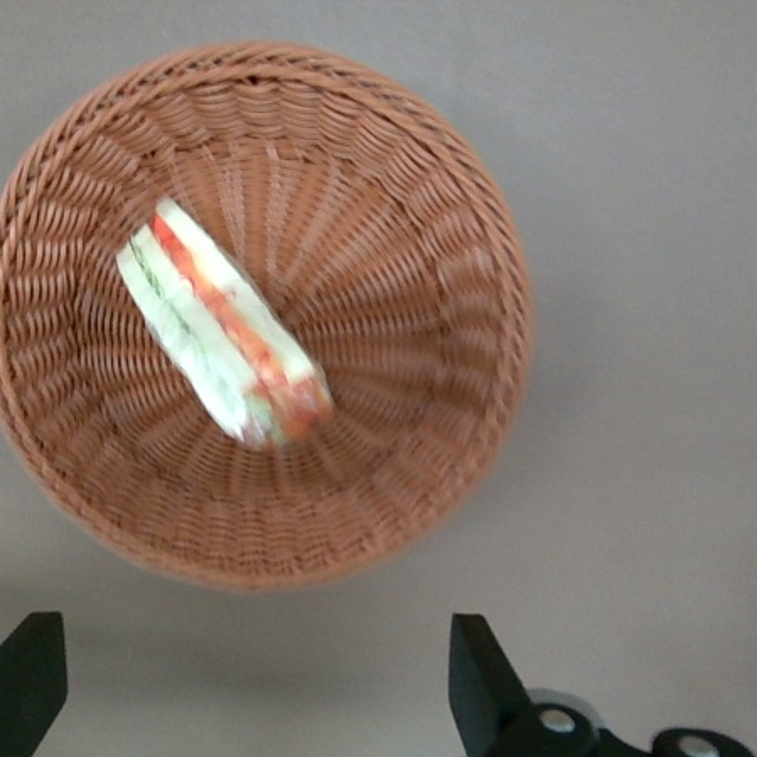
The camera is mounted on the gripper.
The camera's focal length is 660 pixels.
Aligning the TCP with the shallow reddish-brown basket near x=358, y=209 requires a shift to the right.
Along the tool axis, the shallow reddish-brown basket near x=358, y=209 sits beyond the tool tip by 22.6 cm.
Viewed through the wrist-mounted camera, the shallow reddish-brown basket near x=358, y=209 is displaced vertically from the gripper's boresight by 13.1 cm up.
